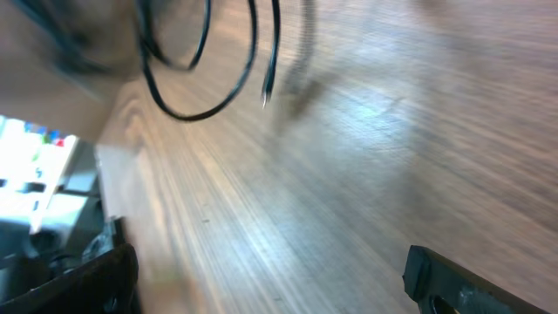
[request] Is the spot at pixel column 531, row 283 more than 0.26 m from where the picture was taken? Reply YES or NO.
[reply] NO
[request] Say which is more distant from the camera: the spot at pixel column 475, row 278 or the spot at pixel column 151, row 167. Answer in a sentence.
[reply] I'd go with the spot at pixel column 151, row 167.
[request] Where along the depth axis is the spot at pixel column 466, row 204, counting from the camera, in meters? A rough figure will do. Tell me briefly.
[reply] 0.15 m from the camera.
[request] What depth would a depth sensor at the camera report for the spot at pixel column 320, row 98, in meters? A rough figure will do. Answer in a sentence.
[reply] The spot at pixel column 320, row 98 sits about 0.24 m away.
